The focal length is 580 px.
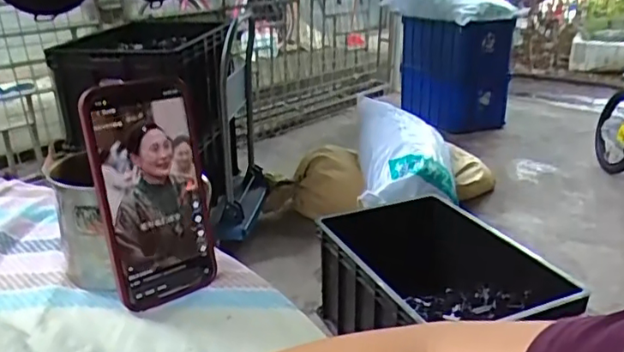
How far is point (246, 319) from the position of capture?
411 millimetres

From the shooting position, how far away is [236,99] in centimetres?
244.4

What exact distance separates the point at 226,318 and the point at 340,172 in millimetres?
1985

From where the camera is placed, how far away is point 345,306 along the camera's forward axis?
161.5 cm

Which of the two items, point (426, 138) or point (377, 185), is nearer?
point (377, 185)

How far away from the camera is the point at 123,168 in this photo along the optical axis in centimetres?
40.3

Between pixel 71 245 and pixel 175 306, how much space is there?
0.317ft

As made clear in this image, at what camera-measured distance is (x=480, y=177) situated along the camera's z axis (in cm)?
255.9

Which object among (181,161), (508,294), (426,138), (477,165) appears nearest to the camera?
(181,161)

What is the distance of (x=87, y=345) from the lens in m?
0.382

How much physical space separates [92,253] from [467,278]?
125.2 centimetres

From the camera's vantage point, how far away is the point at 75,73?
1855 millimetres

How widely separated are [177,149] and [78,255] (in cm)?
11.5

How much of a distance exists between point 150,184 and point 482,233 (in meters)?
1.218

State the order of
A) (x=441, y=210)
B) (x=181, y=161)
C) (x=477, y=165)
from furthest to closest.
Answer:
(x=477, y=165) > (x=441, y=210) > (x=181, y=161)

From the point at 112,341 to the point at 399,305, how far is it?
0.965 m

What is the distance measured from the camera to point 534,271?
4.673 ft

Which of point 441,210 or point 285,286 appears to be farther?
point 285,286

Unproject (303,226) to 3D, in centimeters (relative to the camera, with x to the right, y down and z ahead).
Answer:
(-3.4, 20.8, 240.2)

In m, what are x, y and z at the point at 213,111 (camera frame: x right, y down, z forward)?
(-0.357, -0.233, 2.082)

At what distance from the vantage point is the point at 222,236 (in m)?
2.152

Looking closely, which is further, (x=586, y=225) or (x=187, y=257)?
(x=586, y=225)

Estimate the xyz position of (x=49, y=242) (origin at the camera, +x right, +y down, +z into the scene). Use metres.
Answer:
(-0.233, 0.059, 0.513)
